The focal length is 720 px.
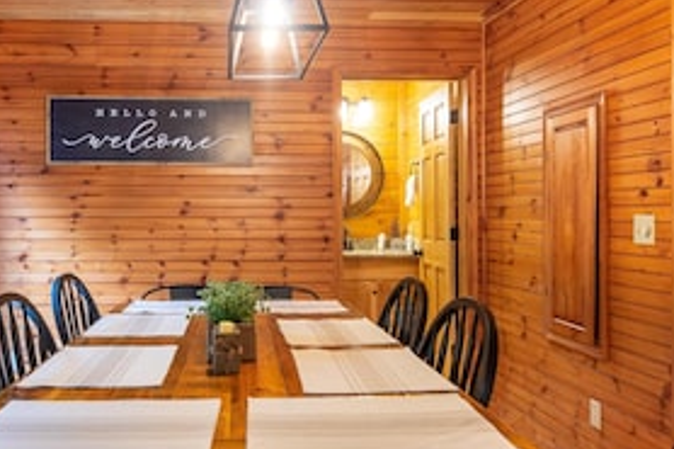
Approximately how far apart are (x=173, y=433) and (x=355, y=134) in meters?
5.36

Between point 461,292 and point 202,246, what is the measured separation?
5.57ft

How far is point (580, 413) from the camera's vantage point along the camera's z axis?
348cm

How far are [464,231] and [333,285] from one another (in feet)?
3.00

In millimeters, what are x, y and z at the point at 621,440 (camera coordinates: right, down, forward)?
(1178, 904, 3123)

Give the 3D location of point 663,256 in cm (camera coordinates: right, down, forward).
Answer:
(123, 12, 287)

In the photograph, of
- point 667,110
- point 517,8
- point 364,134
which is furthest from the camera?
point 364,134

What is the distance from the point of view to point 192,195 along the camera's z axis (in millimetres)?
4514

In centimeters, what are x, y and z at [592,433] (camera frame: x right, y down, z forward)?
(114, 94, 337)

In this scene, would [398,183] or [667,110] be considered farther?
[398,183]

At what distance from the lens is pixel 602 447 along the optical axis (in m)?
3.28

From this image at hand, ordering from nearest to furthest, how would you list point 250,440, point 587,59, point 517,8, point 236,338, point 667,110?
point 250,440
point 236,338
point 667,110
point 587,59
point 517,8

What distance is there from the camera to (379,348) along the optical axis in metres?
2.27

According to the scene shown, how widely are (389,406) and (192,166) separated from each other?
3.15 m

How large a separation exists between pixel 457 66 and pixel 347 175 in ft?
6.80

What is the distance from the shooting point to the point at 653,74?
293cm

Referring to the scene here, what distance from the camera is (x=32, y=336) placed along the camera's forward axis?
251 cm

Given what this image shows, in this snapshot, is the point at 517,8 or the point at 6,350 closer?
the point at 6,350

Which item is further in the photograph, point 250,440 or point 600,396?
point 600,396

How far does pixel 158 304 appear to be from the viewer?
328 cm

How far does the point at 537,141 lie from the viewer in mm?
3966

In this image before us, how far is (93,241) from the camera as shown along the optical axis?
443cm

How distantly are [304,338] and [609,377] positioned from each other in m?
1.53
